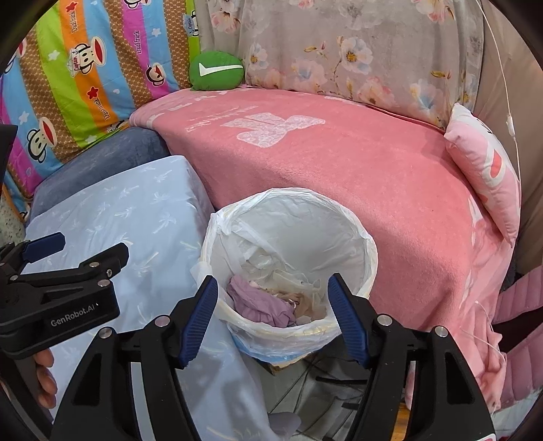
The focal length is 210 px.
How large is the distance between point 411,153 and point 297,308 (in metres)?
0.47

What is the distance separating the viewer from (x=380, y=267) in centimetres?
32.0

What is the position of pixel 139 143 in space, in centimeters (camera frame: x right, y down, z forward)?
(-55.8, -35.3, 69.9)

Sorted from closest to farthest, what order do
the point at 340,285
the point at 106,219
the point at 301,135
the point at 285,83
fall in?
the point at 340,285
the point at 106,219
the point at 301,135
the point at 285,83

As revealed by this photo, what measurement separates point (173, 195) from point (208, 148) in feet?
0.58

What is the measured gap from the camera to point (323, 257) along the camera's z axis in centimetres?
41.1

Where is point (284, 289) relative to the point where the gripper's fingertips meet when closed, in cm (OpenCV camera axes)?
(2.5, 9.7, 31.8)

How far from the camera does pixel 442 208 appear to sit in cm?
30.0

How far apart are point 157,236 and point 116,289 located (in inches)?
4.53

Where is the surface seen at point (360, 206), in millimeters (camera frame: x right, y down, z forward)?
(139, -34, 313)

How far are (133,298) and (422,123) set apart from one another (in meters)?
1.01

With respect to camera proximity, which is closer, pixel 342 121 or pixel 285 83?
pixel 342 121

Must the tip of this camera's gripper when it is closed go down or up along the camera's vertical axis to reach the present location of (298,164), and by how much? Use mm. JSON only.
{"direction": "up", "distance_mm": 157}

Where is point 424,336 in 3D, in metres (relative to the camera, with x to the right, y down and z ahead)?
(0.064, 0.046, 0.063)

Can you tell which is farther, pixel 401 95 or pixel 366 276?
pixel 401 95

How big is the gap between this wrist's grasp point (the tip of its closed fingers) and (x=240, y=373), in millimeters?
134

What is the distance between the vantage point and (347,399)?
24.83 inches

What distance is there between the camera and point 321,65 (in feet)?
2.42

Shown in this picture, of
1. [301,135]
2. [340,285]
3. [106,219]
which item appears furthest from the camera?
[301,135]

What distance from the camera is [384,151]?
0.43 meters

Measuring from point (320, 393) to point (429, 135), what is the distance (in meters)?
1.10

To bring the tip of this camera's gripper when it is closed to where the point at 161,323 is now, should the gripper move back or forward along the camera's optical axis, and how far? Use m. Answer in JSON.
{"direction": "back", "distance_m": 0.058}

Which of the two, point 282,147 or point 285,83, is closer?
point 282,147

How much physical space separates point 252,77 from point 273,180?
1.01m

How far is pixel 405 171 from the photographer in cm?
37.4

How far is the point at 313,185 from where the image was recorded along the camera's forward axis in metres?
0.36

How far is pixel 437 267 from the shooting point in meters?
0.24
